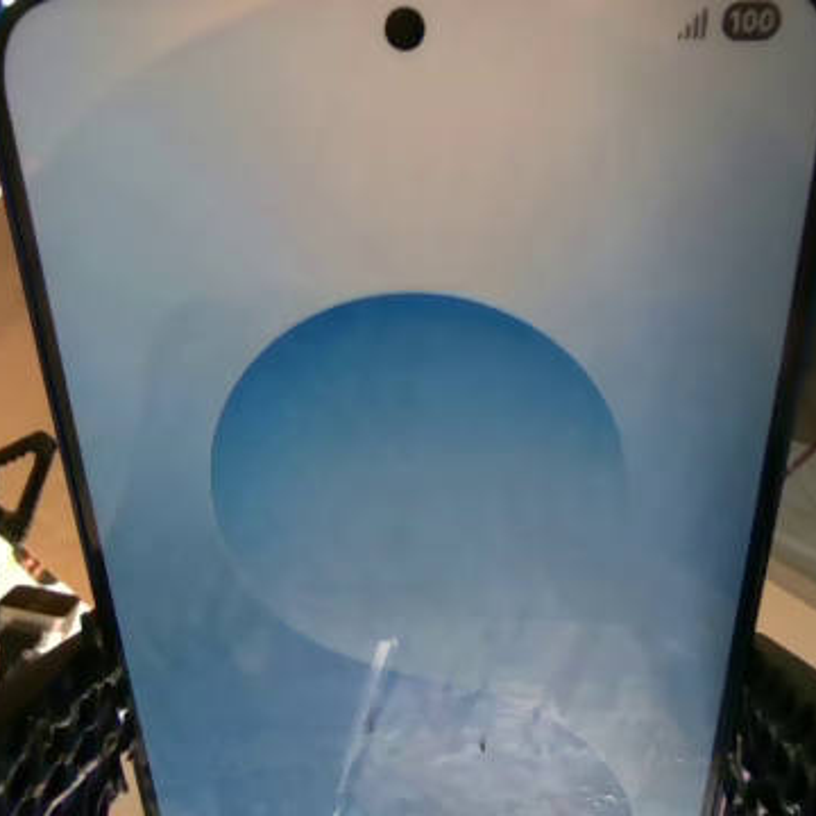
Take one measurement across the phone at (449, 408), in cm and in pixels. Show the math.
Actual span ≈ 7.8 cm
Edge pixels: (55, 408), (789, 408)
Apparent span = 789 - 55 = 734 px
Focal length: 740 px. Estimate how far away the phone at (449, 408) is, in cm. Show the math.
Distance from the camera = focal length · actual span / apparent span = 740 · 7.8 / 734 = 7.9 cm
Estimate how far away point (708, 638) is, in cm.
8.6
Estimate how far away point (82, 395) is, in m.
0.08
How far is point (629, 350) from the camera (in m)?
0.07
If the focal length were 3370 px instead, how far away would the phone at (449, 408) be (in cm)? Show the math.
Distance from the camera = focal length · actual span / apparent span = 3370 · 7.8 / 734 = 35.8 cm
